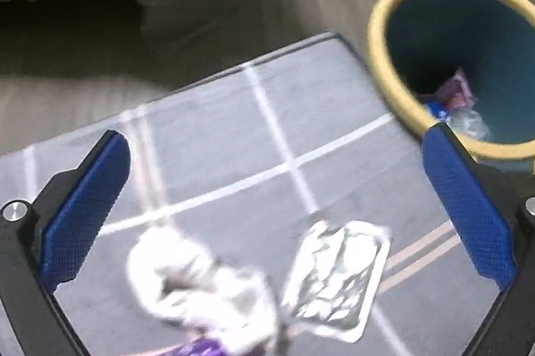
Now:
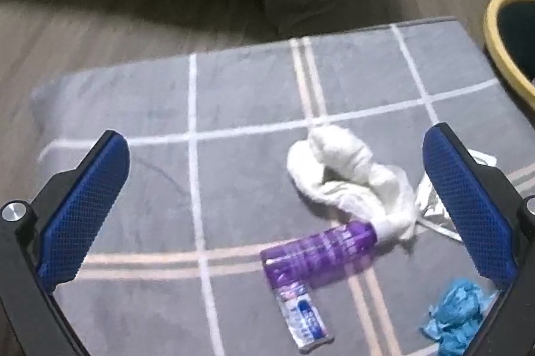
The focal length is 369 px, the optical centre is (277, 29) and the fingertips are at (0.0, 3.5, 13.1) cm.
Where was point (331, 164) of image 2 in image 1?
[168, 276]
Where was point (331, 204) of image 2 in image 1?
[177, 320]
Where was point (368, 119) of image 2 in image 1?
[217, 203]
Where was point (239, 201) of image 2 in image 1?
[93, 312]
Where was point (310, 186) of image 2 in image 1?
[149, 302]
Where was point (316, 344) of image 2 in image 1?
out of view
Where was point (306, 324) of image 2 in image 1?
out of view
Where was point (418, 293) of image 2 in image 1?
out of view
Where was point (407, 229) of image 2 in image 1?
[270, 339]
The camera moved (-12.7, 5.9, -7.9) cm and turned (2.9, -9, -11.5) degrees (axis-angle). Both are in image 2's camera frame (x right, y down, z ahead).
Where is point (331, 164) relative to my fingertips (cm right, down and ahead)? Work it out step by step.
Match in image 1: (168, 276)
Lens distortion: too large to triangulate
Depth: about 29.6 cm
Right of the camera: about 4.5 cm
Down from the camera: about 11.5 cm
Offset = (right, down, depth) - fingertips = (4.5, 11.5, 29.6) - (0.0, 3.5, 13.1) = (4.5, 8.0, 16.5) cm
If I closed now, would that point be between the fingertips? no
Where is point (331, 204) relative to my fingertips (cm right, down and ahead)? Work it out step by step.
Match in image 1: (177, 320)
Lens distortion: too large to triangulate
Depth: about 27.8 cm
Right of the camera: about 4.5 cm
Down from the camera: about 14.5 cm
Offset = (right, down, depth) - fingertips = (4.5, 14.5, 27.8) - (0.0, 3.5, 13.1) = (4.5, 11.0, 14.7) cm
If I closed now, would that point be between the fingertips? no
